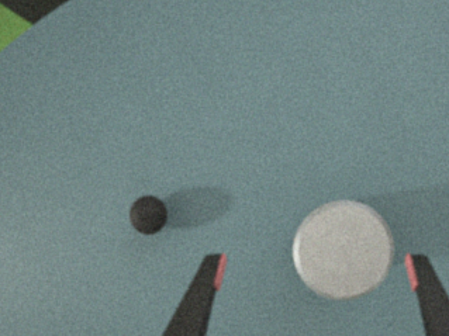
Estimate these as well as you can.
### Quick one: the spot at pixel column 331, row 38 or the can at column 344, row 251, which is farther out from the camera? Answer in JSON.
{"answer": "spot at pixel column 331, row 38"}

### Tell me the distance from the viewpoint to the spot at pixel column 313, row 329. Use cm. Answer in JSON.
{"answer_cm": 31.6}

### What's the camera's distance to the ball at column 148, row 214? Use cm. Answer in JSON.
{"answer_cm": 33.9}

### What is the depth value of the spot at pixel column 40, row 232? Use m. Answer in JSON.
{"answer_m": 0.432}

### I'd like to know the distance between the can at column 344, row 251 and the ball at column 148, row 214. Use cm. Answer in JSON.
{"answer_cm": 20.3}

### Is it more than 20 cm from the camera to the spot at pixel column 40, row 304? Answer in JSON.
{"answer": true}

